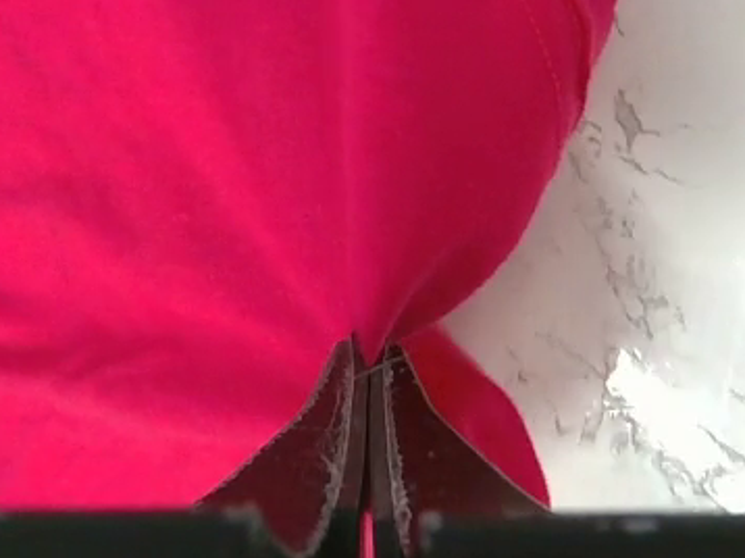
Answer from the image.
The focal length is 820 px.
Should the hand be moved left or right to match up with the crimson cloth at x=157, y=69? That's left.
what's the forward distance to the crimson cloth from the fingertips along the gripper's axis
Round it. Approx. 10 cm.
